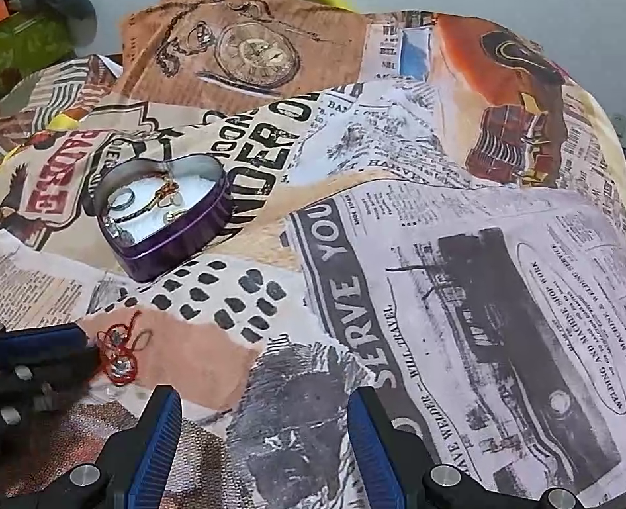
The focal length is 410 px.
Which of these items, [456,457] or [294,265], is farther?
[294,265]

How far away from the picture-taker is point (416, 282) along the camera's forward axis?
0.22 meters

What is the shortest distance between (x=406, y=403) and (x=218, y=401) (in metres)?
0.08

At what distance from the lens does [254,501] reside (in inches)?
4.92

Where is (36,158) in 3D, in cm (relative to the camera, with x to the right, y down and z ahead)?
(-27.2, -10.5, 33.4)

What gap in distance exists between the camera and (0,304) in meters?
0.23

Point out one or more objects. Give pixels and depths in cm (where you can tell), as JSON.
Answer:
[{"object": "bedspread", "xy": [471, 255], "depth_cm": 24.2}, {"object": "red bracelet", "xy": [122, 351]}]

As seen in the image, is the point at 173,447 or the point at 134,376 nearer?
the point at 173,447

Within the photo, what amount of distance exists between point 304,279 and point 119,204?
0.16 meters

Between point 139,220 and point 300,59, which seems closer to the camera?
point 139,220

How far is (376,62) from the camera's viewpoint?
0.61m

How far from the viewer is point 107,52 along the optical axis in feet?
4.79

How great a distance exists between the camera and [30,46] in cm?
116.2

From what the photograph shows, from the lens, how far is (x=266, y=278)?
20.8 centimetres

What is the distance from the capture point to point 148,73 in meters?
0.52

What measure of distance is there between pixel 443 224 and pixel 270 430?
170mm

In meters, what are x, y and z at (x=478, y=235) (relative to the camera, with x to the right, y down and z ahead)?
(0.109, -0.014, 0.253)

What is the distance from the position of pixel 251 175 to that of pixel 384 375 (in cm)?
20.3
